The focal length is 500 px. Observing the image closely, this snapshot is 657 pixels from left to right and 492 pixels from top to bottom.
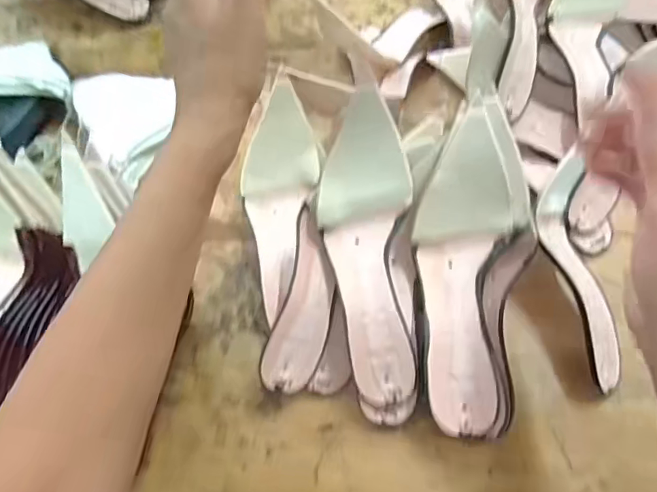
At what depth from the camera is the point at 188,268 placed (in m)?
0.275

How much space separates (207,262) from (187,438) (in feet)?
0.523

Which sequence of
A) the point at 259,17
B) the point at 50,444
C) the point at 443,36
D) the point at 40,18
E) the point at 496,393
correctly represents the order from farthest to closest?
the point at 40,18
the point at 443,36
the point at 496,393
the point at 259,17
the point at 50,444

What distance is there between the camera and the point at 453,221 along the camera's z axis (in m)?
0.384

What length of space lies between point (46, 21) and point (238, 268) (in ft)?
1.523

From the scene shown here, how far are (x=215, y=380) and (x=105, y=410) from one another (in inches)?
7.67

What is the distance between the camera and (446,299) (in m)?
0.380

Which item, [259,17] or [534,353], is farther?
[534,353]

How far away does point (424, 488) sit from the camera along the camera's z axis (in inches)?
14.87

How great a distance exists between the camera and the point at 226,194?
0.512m

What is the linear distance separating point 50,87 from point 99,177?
0.807 feet

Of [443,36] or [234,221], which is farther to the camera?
[443,36]

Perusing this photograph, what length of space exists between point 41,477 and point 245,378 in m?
0.219

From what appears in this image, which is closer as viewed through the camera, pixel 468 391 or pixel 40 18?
pixel 468 391

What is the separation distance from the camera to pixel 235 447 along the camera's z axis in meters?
0.397

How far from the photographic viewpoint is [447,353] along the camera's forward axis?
366 millimetres

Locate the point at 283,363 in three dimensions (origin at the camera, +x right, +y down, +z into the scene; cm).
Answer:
(-3.6, 9.3, 39.2)

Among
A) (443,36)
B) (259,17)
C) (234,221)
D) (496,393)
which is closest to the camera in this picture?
(259,17)

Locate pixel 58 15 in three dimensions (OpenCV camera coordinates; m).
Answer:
(-0.356, -0.304, 0.653)

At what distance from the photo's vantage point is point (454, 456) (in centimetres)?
38.8

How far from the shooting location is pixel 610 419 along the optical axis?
0.388 meters

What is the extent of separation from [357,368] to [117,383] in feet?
0.629

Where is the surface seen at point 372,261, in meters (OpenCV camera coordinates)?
(0.035, 0.013, 0.391)
